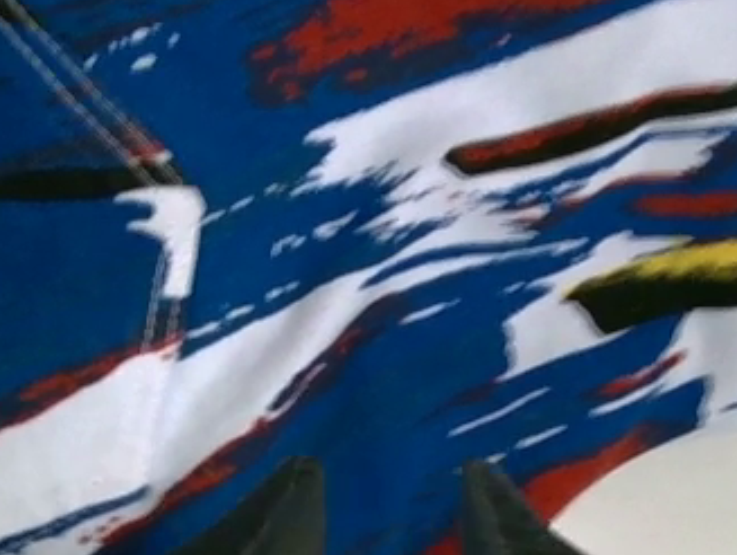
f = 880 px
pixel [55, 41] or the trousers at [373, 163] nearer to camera Pixel [55, 41].
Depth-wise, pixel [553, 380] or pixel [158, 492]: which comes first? Pixel [158, 492].
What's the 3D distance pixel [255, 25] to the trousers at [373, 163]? 4.8 cm.
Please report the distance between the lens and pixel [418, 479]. 26.3 cm.
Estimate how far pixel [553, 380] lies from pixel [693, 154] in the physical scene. 8.4 cm.
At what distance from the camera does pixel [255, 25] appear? 24.4 cm.
